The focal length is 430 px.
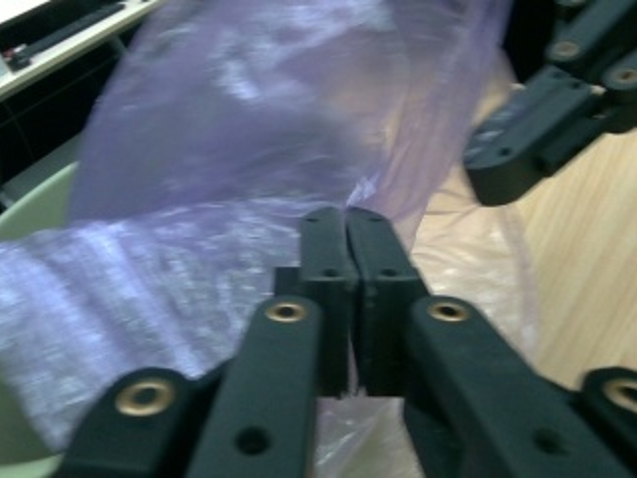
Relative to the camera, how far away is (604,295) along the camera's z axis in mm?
311

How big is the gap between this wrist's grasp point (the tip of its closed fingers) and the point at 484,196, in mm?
52

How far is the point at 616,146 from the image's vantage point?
1.348 feet

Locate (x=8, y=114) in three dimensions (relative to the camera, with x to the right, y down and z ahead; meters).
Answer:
(-1.250, -0.503, 1.696)

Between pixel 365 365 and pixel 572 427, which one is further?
pixel 365 365

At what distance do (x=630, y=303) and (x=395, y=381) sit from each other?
0.294m

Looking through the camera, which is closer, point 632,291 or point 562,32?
point 562,32

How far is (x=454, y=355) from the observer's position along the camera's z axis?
6.2 cm

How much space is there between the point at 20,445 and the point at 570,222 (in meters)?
0.400

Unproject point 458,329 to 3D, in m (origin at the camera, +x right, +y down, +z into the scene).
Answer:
(0.022, 0.014, 0.068)

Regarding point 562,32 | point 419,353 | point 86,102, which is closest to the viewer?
point 419,353

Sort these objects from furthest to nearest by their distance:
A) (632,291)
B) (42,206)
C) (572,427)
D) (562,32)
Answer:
(632,291) > (42,206) > (562,32) > (572,427)

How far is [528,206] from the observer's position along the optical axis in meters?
0.393

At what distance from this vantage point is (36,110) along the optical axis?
69.90 inches

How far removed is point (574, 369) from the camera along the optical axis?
280 millimetres

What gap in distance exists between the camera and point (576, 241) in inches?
13.84

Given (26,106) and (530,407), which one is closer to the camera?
(530,407)

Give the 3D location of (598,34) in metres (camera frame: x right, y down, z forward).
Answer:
(0.087, -0.063, 0.135)

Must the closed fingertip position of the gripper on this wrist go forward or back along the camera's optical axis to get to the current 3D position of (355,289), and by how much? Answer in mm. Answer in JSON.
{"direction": "back", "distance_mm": 29}

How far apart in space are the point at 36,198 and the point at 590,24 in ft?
0.905

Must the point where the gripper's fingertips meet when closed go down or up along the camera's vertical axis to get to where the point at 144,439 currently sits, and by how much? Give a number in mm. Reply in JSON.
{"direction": "down", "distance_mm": 16}

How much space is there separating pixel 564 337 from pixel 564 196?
0.150 metres

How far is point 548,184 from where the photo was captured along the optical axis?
406 millimetres

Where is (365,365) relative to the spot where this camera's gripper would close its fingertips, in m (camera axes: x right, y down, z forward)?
(0.003, 0.017, -0.029)

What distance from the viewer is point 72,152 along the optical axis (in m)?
1.810

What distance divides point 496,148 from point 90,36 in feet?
5.383
